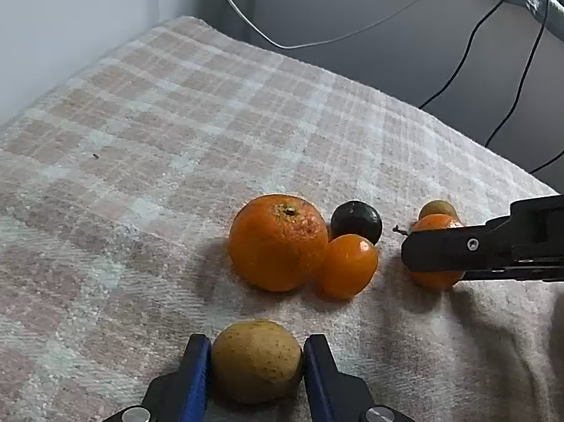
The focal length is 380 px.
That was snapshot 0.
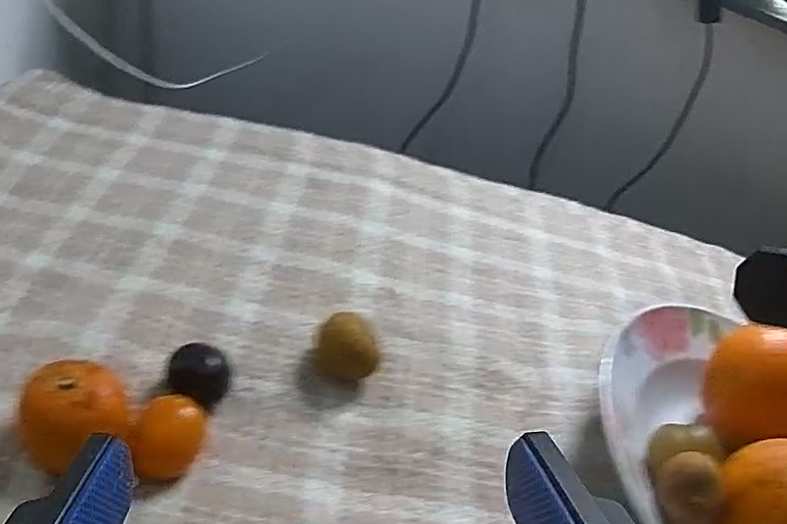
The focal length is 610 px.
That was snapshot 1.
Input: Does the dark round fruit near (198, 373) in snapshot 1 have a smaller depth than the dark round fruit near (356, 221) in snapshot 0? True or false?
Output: False.
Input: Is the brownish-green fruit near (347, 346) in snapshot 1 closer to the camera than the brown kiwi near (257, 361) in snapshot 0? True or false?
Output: False.
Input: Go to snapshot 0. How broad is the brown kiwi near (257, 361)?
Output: About 2.8 centimetres.
